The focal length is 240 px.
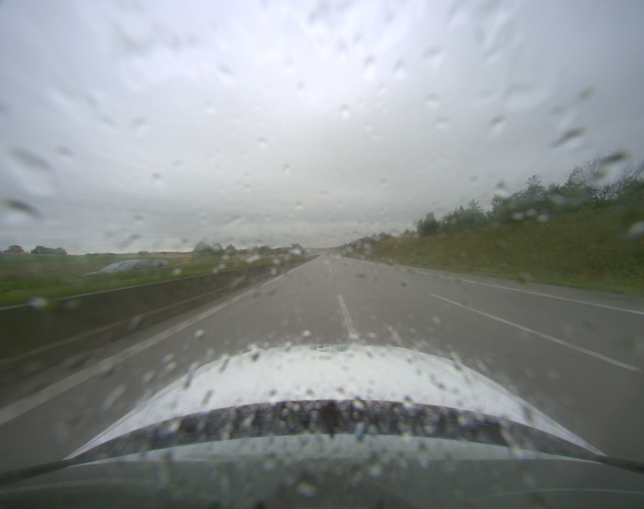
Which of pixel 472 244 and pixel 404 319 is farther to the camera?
pixel 472 244

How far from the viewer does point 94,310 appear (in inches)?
166

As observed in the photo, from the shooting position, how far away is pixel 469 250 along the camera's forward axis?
2787 cm

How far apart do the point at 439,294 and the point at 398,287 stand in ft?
7.40

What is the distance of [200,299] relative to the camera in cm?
742

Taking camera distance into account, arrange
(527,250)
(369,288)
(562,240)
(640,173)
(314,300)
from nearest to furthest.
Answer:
(314,300)
(369,288)
(562,240)
(527,250)
(640,173)

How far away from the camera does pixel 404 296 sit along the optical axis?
853 centimetres

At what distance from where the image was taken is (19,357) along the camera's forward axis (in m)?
3.08

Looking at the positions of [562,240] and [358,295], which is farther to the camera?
[562,240]

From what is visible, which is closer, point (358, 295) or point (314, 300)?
point (314, 300)

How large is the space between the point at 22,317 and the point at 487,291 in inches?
480

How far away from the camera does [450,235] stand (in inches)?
1754

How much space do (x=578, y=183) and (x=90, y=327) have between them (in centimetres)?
4415

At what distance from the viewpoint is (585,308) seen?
21.4ft

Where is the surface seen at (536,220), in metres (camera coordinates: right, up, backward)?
(23.02, 3.54, -26.45)

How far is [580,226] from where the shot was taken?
1939 cm

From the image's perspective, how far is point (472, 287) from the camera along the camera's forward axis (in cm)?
1059

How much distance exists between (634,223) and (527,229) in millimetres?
10509

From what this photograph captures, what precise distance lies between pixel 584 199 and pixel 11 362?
127 ft

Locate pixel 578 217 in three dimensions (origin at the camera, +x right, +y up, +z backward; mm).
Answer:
(21604, 2995, -20642)

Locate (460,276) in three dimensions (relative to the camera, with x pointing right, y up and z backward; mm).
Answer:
(8822, -1519, -15904)

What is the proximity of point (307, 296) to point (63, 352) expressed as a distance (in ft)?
20.1

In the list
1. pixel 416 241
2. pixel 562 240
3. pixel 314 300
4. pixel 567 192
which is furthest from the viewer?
pixel 416 241
